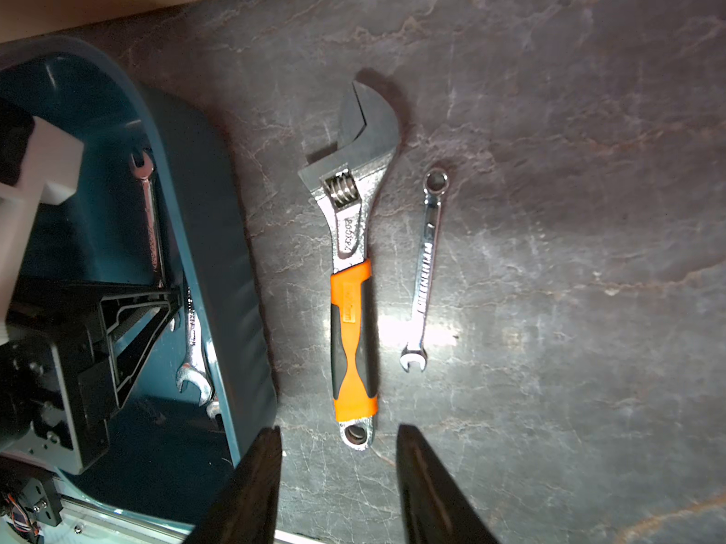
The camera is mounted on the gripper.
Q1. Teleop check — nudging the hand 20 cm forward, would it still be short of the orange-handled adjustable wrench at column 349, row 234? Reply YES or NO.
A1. NO

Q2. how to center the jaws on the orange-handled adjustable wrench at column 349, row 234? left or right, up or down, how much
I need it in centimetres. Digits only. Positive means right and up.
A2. +0.6, +2.9

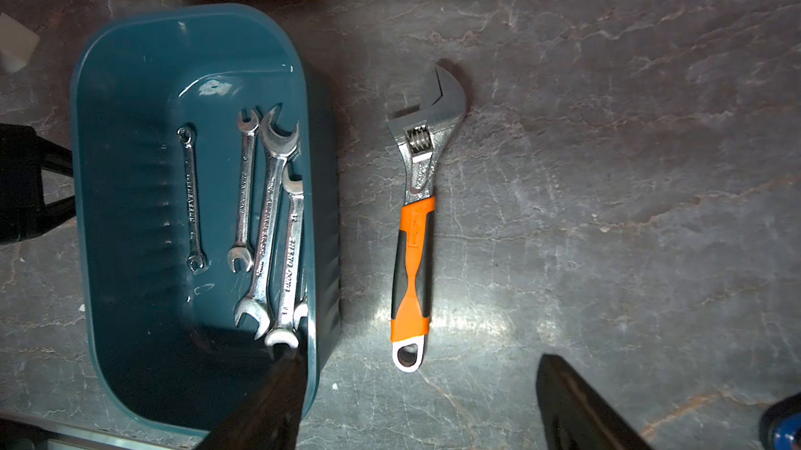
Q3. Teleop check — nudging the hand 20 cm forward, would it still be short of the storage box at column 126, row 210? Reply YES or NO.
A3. NO

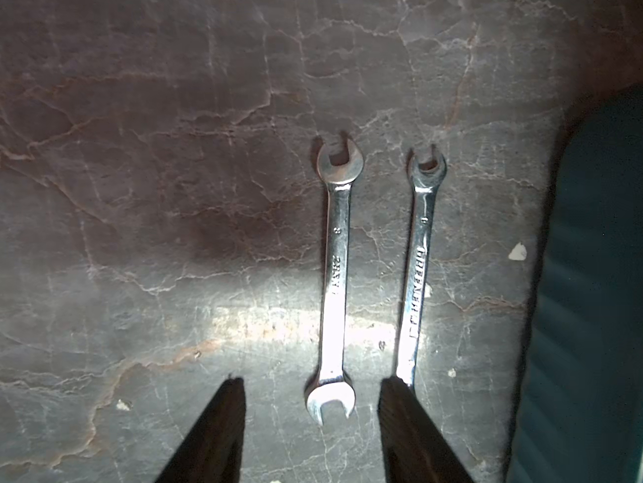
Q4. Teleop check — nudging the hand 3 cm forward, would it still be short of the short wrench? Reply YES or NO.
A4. YES

